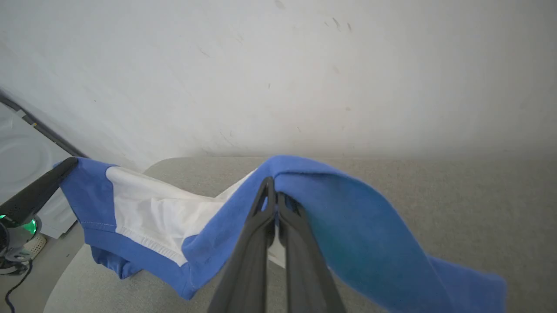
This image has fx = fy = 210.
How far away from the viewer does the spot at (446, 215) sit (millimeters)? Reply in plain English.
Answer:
Approximately 248 mm.
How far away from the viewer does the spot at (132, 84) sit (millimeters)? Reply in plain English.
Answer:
Approximately 599 mm.
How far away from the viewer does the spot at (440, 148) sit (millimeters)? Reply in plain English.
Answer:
Approximately 430 mm.
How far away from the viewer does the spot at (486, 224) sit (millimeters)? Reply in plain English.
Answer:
Approximately 226 mm.
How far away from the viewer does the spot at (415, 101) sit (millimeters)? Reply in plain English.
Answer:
Approximately 377 mm.
